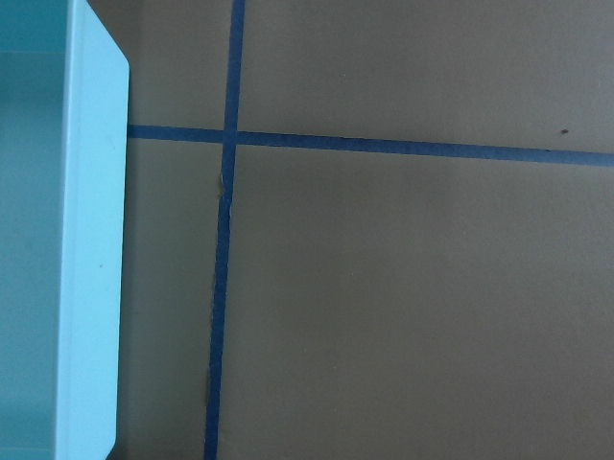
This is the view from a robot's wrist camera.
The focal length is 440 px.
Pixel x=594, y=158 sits 350 mm from the camera.
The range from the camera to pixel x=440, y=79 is 348 mm.
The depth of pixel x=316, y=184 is 345 mm.
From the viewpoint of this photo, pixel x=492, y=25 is 349 mm away.
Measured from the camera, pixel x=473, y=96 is 348 mm away.
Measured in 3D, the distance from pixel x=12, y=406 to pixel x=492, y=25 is 474 mm.
